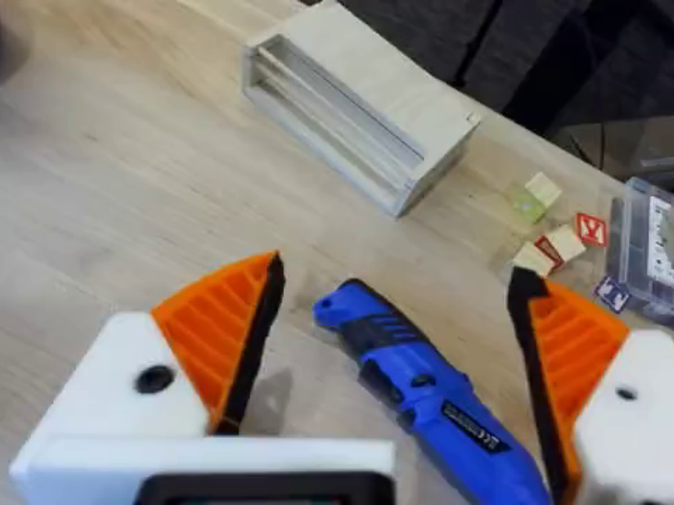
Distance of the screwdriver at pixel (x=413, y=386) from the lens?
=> about 12.7 inches
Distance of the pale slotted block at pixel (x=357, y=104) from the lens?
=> about 16.9 inches
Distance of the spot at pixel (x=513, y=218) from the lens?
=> about 18.3 inches
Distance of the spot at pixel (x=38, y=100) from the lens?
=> about 16.6 inches
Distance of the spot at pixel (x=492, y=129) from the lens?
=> about 20.3 inches
